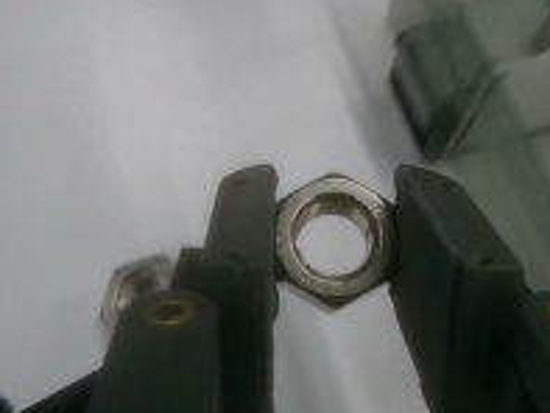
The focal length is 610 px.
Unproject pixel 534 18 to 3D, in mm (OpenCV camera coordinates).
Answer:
(78, -57, 179)

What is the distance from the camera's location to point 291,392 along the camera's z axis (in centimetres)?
14.3

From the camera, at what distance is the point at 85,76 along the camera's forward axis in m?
0.171

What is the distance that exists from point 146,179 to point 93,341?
0.141 ft

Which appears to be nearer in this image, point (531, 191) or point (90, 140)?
point (531, 191)

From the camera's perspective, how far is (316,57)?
17.5 centimetres

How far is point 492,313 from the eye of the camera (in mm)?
67

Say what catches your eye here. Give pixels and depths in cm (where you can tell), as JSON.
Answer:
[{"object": "loose nut", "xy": [132, 291]}, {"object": "silver hex nut", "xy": [330, 241], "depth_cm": 15.3}]

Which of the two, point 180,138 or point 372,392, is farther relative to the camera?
point 180,138

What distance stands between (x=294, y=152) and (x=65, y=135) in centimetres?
6.3

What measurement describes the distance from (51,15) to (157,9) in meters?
0.032

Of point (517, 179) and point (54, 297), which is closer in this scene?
point (517, 179)

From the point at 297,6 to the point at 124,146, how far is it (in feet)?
0.220

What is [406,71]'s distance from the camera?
145 millimetres

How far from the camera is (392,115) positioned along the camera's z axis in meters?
0.168

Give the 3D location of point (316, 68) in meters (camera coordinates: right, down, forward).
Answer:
(0.012, -0.040, 0.173)

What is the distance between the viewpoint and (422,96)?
140 mm

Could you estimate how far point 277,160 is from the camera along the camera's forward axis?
0.535ft
